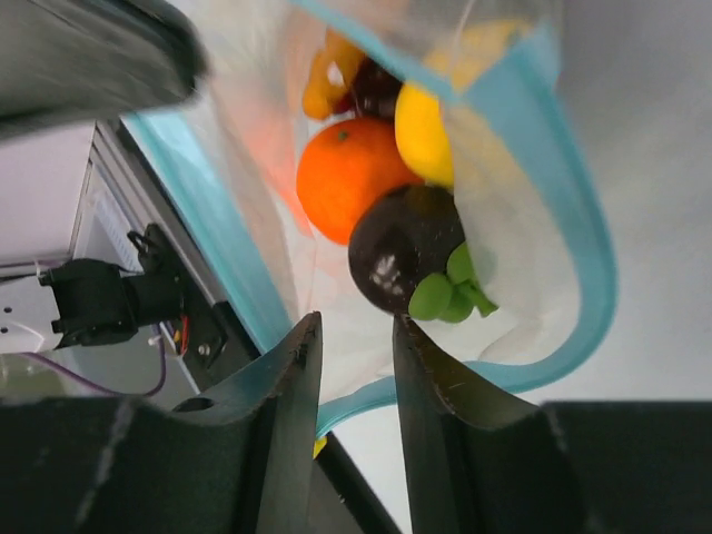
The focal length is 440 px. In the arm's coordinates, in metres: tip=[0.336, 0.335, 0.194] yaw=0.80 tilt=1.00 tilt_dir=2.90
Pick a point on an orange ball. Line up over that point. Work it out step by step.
Orange ball: at (347, 179)
Going straight down, the gripper lands at: (452, 295)
Error right in the image ~ -0.058 m
Error up in the image ~ 0.058 m
Image right, in the arm's axes = (cos(yaw), sin(yaw)) = (cos(0.80), sin(0.80)) = (0.697, 0.717)
Image up, in the arm's axes = (-sin(yaw), cos(yaw)) = (-0.717, 0.697)
Move = error right * image right + error up * image up = -0.058 * (0.697, 0.717) + 0.058 * (-0.717, 0.697) = (-0.082, -0.001) m
Goal = tip + move = (0.336, 0.335) + (-0.082, -0.001) = (0.254, 0.334) m
Distance to move = sqrt((-0.082)**2 + (-0.001)**2) = 0.082 m
Already lined up (within 0.02 m)? 0.082 >= 0.02, so no
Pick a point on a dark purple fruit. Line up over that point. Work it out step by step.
Dark purple fruit: at (403, 248)
Going straight down, the gripper lands at: (452, 295)
Error right in the image ~ -0.021 m
Error up in the image ~ 0.023 m
Image right, in the arm's axes = (cos(yaw), sin(yaw)) = (cos(0.80), sin(0.80)) = (0.697, 0.717)
Image up, in the arm's axes = (-sin(yaw), cos(yaw)) = (-0.717, 0.697)
Move = error right * image right + error up * image up = -0.021 * (0.697, 0.717) + 0.023 * (-0.717, 0.697) = (-0.031, 0.001) m
Goal = tip + move = (0.336, 0.335) + (-0.031, 0.001) = (0.305, 0.336) m
Distance to move = sqrt((-0.031)**2 + 0.001**2) = 0.031 m
Already lined up (within 0.02 m)? 0.031 >= 0.02, so no
